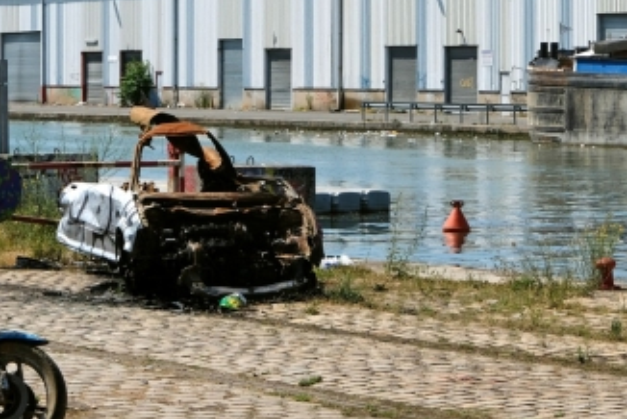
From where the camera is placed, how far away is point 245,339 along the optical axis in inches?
586

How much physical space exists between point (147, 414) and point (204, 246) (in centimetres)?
626

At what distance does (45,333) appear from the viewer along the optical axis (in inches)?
591

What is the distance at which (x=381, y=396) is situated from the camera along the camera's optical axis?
39.7 ft

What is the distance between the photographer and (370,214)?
32278 millimetres

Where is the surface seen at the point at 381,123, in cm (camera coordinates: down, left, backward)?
(-319, -254, -6715)

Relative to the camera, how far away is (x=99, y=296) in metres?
17.7

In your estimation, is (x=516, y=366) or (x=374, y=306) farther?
(x=374, y=306)

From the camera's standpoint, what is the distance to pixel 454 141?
6168 cm

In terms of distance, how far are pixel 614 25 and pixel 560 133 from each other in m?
9.78

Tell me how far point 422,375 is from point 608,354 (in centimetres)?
193

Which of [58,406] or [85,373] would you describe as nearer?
[58,406]

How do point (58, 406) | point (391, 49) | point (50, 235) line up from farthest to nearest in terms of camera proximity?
point (391, 49), point (50, 235), point (58, 406)

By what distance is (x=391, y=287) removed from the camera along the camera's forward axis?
62.9 feet

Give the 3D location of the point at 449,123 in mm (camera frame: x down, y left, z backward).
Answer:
(-3204, -5077, -67407)

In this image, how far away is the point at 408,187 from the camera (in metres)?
39.0

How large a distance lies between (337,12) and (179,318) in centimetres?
6354

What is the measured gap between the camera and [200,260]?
17.3 meters

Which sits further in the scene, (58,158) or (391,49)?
(391,49)

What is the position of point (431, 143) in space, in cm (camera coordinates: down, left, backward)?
(-222, -395, -6020)

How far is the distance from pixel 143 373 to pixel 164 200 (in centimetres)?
489

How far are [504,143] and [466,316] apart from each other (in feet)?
147

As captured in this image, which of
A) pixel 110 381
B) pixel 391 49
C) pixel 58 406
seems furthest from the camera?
pixel 391 49
